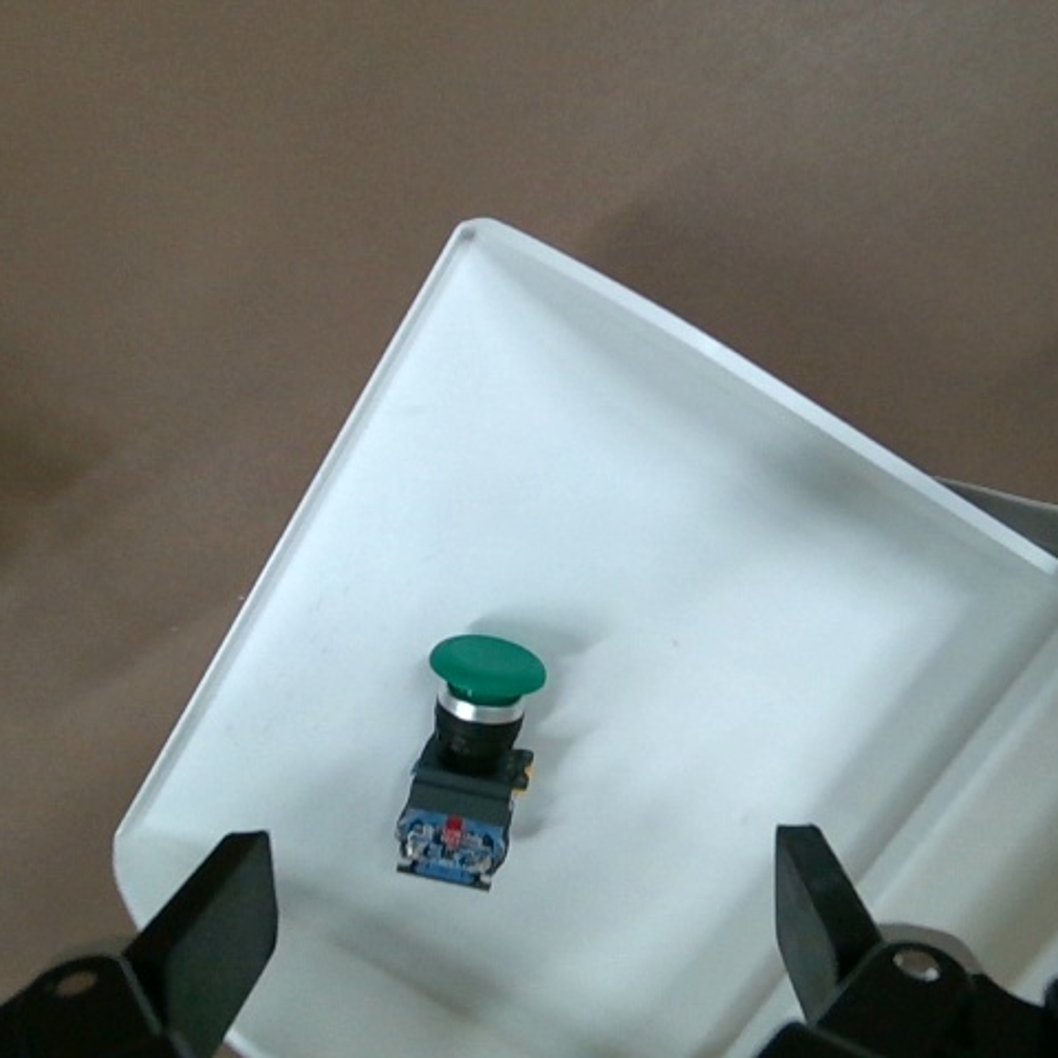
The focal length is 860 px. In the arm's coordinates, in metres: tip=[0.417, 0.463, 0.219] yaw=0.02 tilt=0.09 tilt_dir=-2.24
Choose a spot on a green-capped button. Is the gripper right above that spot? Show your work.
Green-capped button: at (483, 671)
Where the gripper would land: (568, 628)
Offset right in the image ≈ -0.026 m
Offset up in the image ≈ -0.005 m
Image right, in the arm's axes = (cos(yaw), sin(yaw)) = (cos(0.02), sin(0.02)) = (1.000, 0.020)
Image up, in the arm's axes = (-sin(yaw), cos(yaw)) = (-0.020, 1.000)
Move = offset right × image right + offset up × image up = -0.026 × (1.000, 0.020) + (-0.005) × (-0.020, 1.000) = (-0.026, -0.006) m
New position = tip + move = (0.417, 0.463) + (-0.026, -0.006) = (0.391, 0.457) m
Length of the move = √((-0.026)² + (-0.006)²) = 0.027 m
Lined up (within 0.02 m)? 0.027 ≥ 0.02, so no
